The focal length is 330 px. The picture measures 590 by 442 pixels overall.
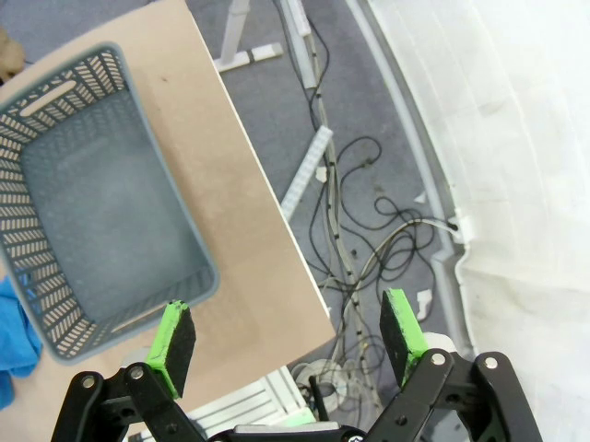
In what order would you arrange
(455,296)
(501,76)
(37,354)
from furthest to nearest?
1. (455,296)
2. (501,76)
3. (37,354)

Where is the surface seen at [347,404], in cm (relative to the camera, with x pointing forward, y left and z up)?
(146.2, -25.2, -84.5)

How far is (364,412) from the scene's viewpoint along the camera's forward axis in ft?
4.90

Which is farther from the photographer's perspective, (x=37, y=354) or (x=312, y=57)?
(x=312, y=57)

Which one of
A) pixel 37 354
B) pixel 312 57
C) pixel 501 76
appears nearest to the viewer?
pixel 37 354

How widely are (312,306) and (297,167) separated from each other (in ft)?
3.23

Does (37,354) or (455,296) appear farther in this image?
(455,296)

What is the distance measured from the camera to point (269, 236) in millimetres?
462

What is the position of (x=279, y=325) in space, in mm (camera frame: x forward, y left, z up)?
(473, 22, -138)

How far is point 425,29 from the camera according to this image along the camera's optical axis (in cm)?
115.3

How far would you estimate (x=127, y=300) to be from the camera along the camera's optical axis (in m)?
0.41

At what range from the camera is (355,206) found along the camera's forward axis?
1476 millimetres

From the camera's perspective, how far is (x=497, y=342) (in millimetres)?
1500

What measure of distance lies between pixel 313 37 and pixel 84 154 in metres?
1.32

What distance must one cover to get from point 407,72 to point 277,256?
1.36 m

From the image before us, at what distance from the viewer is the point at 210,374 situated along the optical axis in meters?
0.45

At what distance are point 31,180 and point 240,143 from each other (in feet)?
1.02

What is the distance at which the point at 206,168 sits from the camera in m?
0.43

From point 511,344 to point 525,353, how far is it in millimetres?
98

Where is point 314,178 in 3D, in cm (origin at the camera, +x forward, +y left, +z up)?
(142.2, -8.4, 22.6)

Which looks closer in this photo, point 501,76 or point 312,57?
point 501,76

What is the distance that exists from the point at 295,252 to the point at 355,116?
115.7 centimetres

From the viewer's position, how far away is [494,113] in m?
1.06
